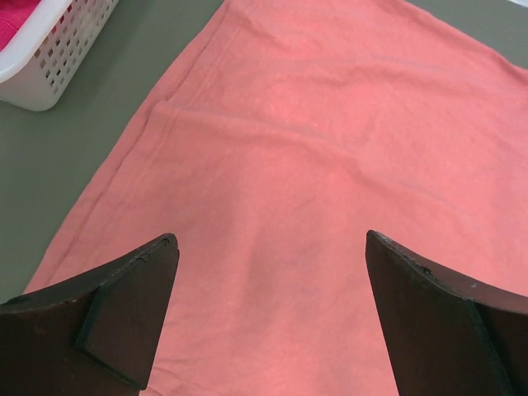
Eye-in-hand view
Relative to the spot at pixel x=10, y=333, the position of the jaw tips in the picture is higher.
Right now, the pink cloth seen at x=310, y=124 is 8 in from the gripper tips.
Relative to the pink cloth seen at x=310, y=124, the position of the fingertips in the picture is lower.
